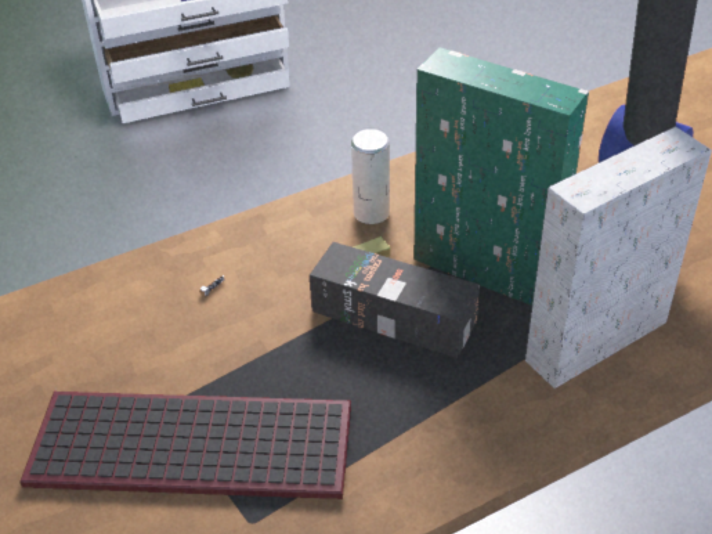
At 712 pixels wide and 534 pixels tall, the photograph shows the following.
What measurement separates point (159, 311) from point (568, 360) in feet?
1.746

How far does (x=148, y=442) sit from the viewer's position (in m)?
1.148

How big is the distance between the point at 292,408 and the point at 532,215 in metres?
0.372

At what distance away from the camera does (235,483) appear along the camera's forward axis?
110.7 cm

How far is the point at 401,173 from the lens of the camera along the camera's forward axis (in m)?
1.525

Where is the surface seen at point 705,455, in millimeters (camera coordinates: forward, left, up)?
(2143, -755, -408)

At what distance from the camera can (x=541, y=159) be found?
1.155 metres

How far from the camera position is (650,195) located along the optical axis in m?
1.074

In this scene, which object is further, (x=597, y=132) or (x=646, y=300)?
(x=597, y=132)

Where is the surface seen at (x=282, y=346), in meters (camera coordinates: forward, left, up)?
(1.272, 0.093, -0.101)

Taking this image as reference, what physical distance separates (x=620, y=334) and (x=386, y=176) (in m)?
0.388

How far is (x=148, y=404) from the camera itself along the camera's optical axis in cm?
118.8

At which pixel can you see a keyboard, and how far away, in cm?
[191,444], 114.3 cm

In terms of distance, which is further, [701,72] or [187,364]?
[701,72]

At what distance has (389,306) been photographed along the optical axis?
48.85 inches

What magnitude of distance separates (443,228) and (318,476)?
1.249 feet

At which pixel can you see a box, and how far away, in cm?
[613, 253], 110.1 cm

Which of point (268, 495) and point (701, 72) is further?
point (701, 72)

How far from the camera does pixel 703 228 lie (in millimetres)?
1414
